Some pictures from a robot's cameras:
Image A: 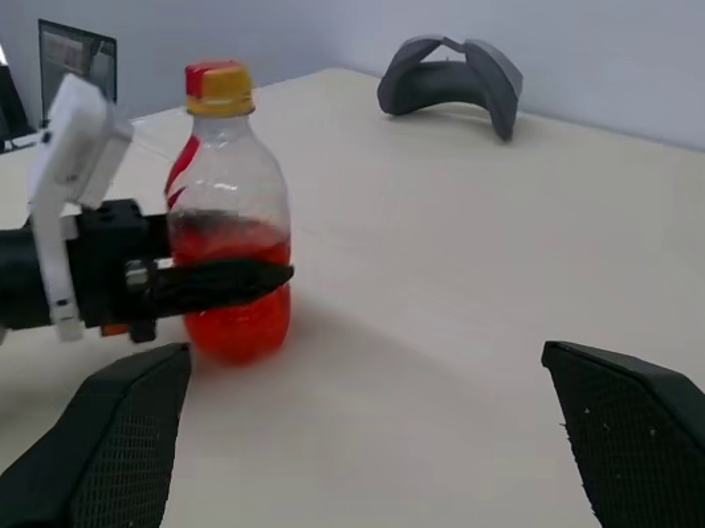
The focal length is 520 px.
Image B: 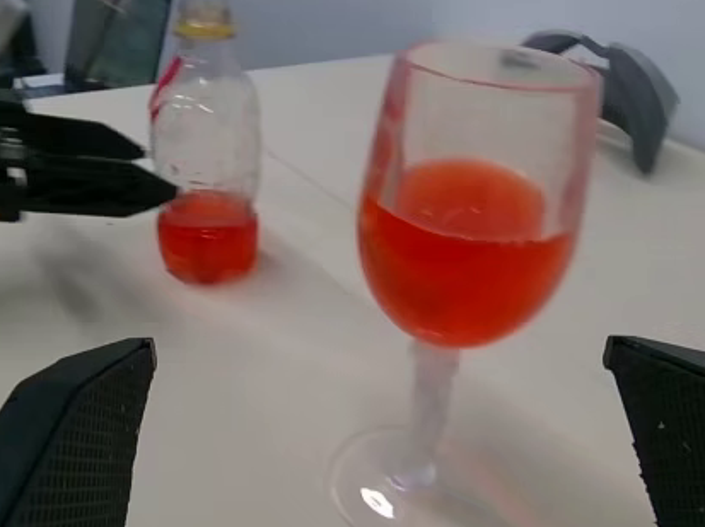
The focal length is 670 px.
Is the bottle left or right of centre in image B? left
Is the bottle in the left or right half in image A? left
